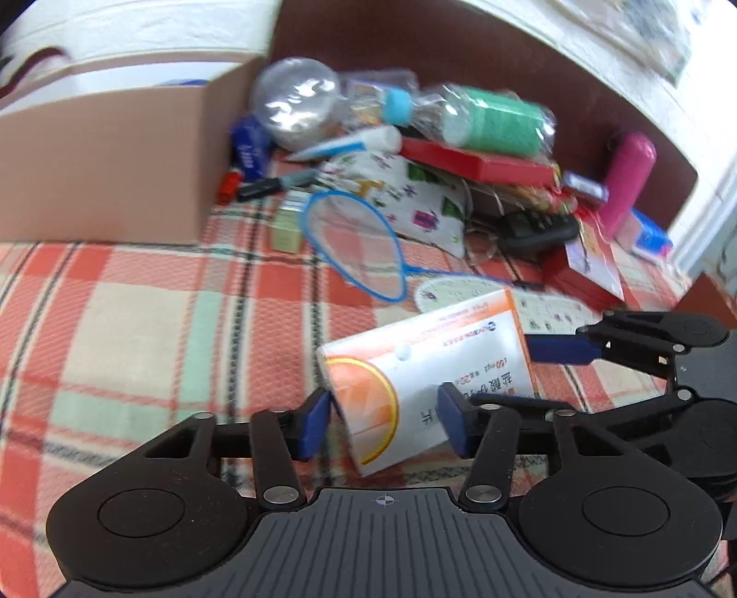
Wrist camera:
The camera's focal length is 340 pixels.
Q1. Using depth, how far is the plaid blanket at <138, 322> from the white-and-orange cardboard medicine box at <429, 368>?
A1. About 6.9 inches

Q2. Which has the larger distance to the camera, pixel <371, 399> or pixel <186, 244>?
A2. Pixel <186, 244>

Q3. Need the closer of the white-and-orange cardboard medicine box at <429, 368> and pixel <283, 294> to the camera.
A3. The white-and-orange cardboard medicine box at <429, 368>

